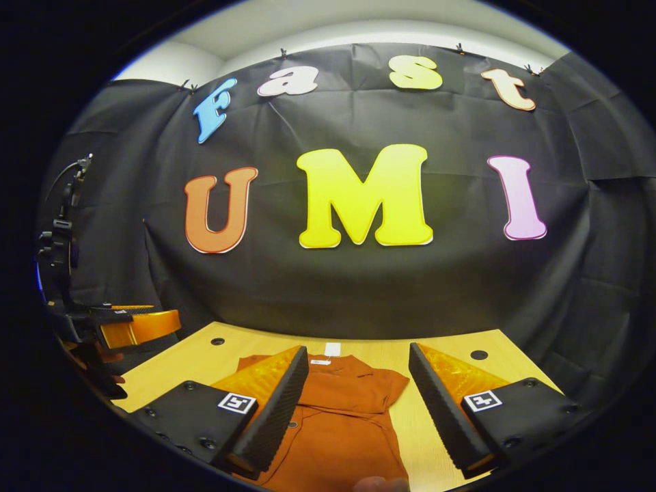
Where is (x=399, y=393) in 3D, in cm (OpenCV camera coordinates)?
(14.8, 38.5, 37.3)

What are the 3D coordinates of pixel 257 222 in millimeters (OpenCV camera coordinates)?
(-216, -82, 647)

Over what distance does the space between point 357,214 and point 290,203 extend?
197mm

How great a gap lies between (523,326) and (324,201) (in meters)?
0.862

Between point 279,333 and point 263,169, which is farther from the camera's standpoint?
point 279,333

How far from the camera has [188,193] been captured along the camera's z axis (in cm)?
69.3

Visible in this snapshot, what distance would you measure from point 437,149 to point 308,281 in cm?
58.0

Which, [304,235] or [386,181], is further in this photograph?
[304,235]

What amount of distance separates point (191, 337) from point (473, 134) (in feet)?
4.209

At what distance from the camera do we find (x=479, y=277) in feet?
1.717

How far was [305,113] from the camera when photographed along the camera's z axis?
2.001 ft

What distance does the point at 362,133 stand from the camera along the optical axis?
574 mm

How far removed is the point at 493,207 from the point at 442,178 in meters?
0.181

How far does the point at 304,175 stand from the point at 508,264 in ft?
2.258

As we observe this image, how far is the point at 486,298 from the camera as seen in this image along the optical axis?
0.534 metres

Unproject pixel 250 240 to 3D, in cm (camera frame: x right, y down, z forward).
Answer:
(-24.3, -1.9, 65.5)

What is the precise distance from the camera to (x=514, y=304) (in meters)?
0.513

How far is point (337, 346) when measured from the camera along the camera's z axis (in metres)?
0.642

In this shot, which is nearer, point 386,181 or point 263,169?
point 386,181

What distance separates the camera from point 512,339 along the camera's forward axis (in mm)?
527

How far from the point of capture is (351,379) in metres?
0.451
